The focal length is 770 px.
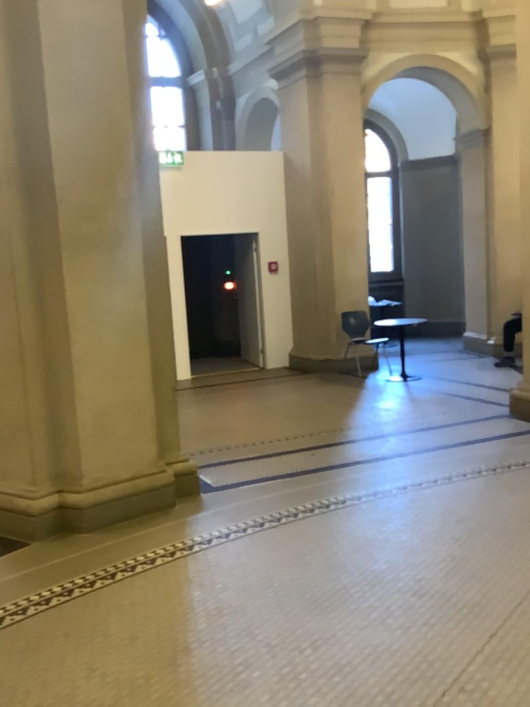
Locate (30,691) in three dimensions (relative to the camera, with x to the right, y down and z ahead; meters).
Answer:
(-0.87, 1.26, 2.86)

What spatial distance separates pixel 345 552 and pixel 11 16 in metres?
3.55

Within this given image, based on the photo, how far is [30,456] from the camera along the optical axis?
4.66m

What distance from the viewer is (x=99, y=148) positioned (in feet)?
15.2

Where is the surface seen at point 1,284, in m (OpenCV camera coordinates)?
(-1.60, -0.42, 4.65)

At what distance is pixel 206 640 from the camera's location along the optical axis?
126 inches

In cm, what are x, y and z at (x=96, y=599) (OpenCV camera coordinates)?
(-80, 116, 365)

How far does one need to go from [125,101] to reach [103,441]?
2096mm

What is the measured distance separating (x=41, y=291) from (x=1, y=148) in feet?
2.86

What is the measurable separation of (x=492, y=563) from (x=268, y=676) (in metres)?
1.42

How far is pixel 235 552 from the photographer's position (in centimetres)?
415

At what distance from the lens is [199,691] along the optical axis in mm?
2814

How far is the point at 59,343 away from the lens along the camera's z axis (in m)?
4.66

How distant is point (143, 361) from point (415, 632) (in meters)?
2.52

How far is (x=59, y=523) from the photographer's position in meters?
4.65

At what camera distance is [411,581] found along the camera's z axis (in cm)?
364

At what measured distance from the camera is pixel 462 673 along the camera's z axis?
283cm
